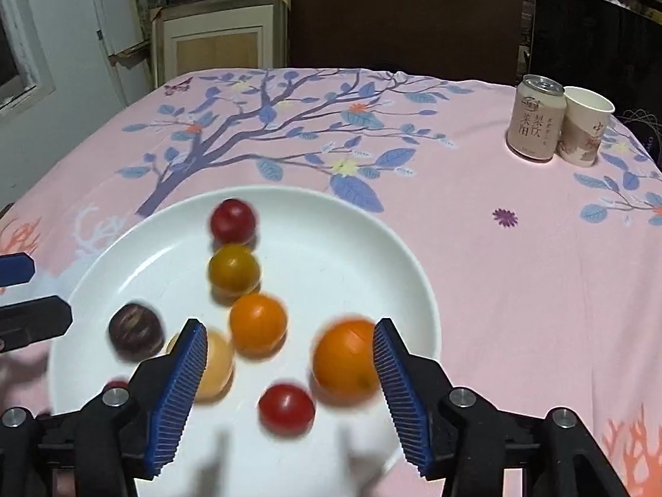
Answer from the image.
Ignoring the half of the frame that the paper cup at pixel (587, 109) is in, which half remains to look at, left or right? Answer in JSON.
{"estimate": "left"}

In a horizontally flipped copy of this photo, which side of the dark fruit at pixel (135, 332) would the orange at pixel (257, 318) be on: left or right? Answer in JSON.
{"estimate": "left"}

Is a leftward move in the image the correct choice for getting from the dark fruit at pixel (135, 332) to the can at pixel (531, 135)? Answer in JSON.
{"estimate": "no"}

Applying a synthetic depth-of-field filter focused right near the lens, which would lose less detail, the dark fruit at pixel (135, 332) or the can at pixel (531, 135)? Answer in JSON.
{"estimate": "the dark fruit"}

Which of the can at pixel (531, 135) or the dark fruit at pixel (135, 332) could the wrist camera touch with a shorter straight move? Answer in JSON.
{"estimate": "the dark fruit"}

